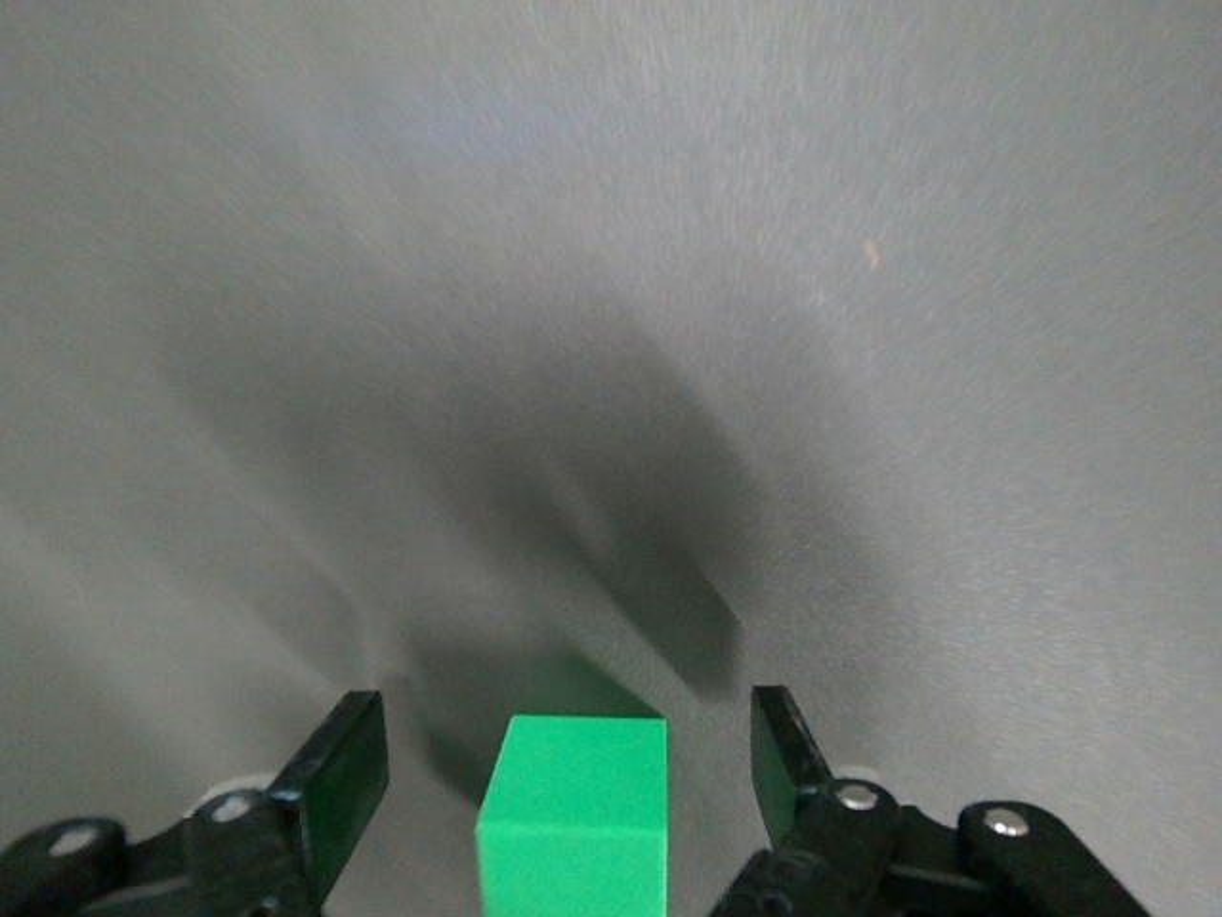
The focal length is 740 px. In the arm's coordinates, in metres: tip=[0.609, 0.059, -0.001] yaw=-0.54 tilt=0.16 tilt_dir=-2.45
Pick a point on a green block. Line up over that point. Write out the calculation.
Green block: at (569, 831)
Spot straight below the gripper: (570, 746)
Error right in the picture ≈ 0.004 m
Error up in the picture ≈ 0.008 m (measured in the arm's xy plane; from this camera angle, the point appears below the landing spot)
Picture right, in the arm's axes = (cos(yaw), sin(yaw)) = (cos(-0.54), sin(-0.54)) = (0.858, -0.514)
Picture up, in the arm's axes = (-sin(yaw), cos(yaw)) = (0.514, 0.858)
Move = error right * picture right + error up * picture up = 0.004 * (0.858, -0.514) + 0.008 * (0.514, 0.858) = (0.008, 0.005) m
Goal = tip + move = (0.609, 0.059) + (0.008, 0.005) = (0.617, 0.064) m
Distance to move = sqrt(0.008^2 + 0.005^2) = 0.009 m
Lined up before the move (within 0.02 m)? 0.009 < 0.02, so yes
